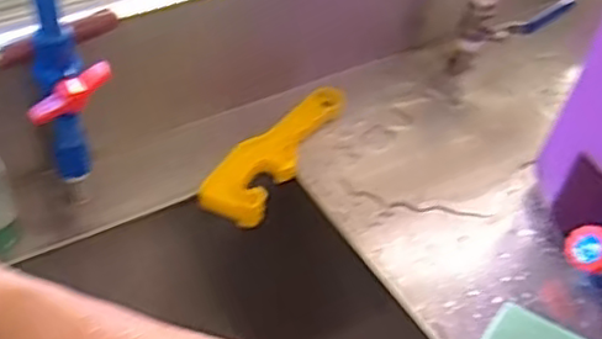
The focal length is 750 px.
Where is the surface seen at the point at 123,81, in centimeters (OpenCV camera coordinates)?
(-22.8, -11.3, 96.1)

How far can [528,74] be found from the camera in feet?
2.951

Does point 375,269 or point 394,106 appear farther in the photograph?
point 394,106

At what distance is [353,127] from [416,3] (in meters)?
0.174

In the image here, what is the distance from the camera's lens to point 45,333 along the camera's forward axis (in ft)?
1.132

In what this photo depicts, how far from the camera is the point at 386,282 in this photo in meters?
0.654

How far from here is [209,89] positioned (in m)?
0.968

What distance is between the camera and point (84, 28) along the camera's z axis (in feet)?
2.021

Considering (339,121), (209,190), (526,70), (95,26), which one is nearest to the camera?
(95,26)

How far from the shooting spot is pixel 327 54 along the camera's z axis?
3.057 feet

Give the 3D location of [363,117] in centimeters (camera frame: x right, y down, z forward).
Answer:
(6.5, -5.5, 81.6)

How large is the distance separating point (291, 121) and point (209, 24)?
0.254 m

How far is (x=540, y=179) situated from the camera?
736 mm

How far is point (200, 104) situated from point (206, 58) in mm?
59

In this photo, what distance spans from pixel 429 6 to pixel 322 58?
0.144 m

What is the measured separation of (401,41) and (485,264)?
317mm

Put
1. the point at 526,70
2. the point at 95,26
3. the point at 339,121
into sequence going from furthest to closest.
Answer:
1. the point at 526,70
2. the point at 339,121
3. the point at 95,26

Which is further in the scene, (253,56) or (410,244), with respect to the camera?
(253,56)

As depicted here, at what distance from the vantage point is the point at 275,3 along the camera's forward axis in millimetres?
927

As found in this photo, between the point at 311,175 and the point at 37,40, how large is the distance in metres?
0.289

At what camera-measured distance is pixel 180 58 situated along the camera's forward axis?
96.0 centimetres

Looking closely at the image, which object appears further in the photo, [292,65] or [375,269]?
[292,65]

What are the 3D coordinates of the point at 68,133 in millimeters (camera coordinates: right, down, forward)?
(-193, -30, 615)
